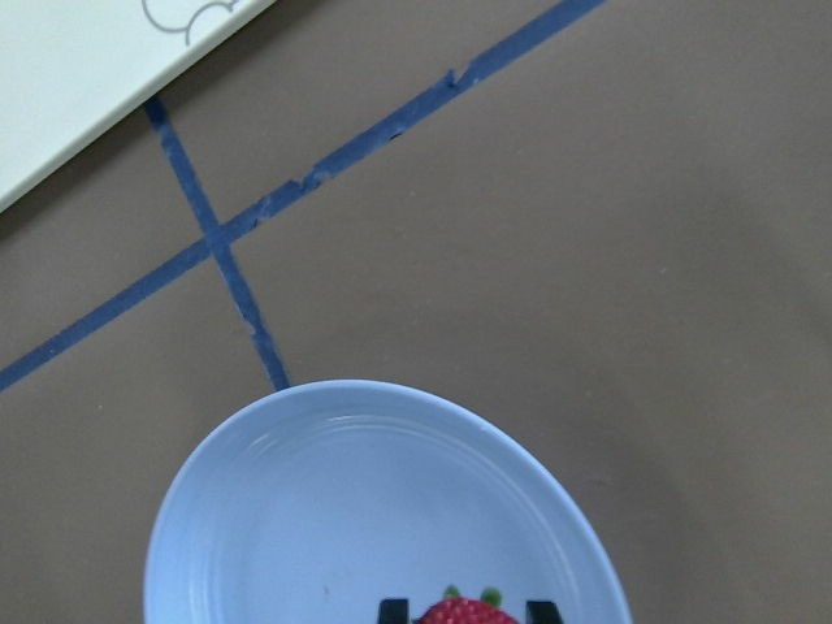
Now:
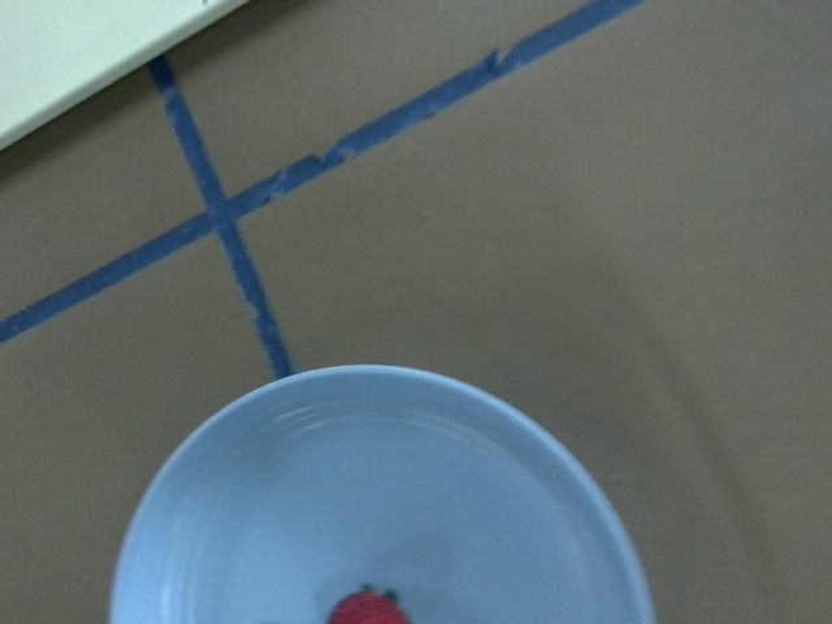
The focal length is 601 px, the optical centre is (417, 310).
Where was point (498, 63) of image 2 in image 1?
[457, 80]
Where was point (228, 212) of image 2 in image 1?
[222, 238]
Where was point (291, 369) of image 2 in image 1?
[288, 381]
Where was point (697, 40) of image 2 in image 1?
[649, 43]
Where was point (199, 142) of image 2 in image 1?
[193, 174]
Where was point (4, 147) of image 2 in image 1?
[28, 190]
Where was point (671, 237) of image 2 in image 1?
[630, 241]
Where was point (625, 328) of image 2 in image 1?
[589, 331]
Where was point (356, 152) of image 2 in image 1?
[332, 175]
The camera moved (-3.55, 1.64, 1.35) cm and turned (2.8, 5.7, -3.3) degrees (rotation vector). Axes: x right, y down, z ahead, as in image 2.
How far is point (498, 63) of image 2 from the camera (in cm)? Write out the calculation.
Same point in image 1: (457, 80)
Lens distortion: small
With the camera's turn undone = (457, 80) rotated by (-2.8, -5.7, 3.3) degrees = (409, 115)
Parallax in x = 409 - 498 = -89 px
Pixels from centre = 409 - 417 = -8 px
Depth = (focal length · move right - pixels from centre · move ahead) / parallax = (601 · (-3.55) - (-8) · 1.35) / (-89) = (-2133.55 - (-10.8)) / (-89) = -2122.75 / (-89) = 23.9 cm
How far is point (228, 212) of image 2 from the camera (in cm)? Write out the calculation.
Same point in image 1: (222, 238)
Lens distortion: small
With the camera's turn undone = (222, 238) rotated by (-2.8, -5.7, 3.3) degrees = (159, 252)
Parallax in x = 159 - 228 = -69 px
Pixels from centre = 159 - 417 = -258 px
Depth = (focal length · move right - pixels from centre · move ahead) / parallax = (601 · (-3.55) - (-258) · 1.35) / (-69) = (-2133.55 - (-348.3)) / (-69) = -1785.25 / (-69) = 25.9 cm
